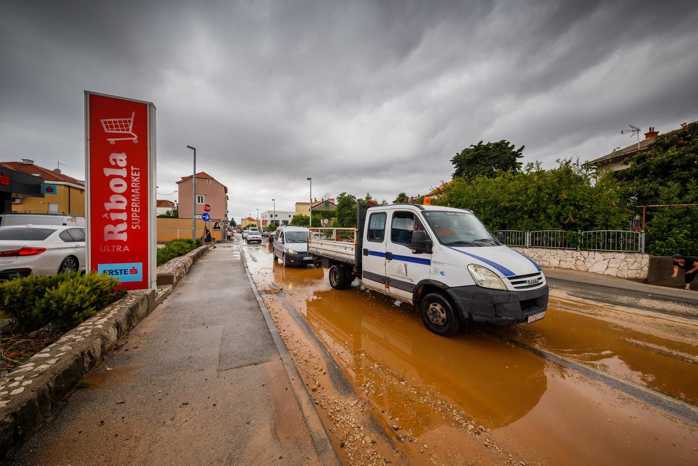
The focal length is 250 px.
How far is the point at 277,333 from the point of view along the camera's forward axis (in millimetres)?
4203

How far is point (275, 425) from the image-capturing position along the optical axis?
2242 millimetres

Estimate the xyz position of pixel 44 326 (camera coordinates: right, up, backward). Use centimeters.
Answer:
(-426, -131, -355)

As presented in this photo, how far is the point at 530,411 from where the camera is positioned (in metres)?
2.53

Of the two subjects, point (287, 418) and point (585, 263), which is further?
point (585, 263)

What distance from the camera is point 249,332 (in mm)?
4234

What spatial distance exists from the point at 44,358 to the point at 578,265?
1396 cm

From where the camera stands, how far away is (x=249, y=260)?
13.2m

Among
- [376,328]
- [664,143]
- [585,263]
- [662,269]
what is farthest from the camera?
[664,143]

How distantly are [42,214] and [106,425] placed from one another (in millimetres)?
11096

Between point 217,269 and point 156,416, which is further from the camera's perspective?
point 217,269

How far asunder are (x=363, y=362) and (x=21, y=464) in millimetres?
2987

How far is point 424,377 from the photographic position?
10.1 ft

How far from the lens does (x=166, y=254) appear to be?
968 cm

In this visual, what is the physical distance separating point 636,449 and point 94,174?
8.35 meters

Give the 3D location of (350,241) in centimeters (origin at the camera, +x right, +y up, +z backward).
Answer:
(5, -24, -677)

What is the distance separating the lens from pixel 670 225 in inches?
315

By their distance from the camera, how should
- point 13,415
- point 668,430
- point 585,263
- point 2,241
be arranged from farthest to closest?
point 585,263 > point 2,241 > point 668,430 > point 13,415

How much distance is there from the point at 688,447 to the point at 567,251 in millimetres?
10039

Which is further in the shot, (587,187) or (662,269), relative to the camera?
(587,187)

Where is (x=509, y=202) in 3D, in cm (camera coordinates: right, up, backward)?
(753, 145, -1191)

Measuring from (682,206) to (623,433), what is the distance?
1012 cm

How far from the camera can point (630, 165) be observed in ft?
49.5
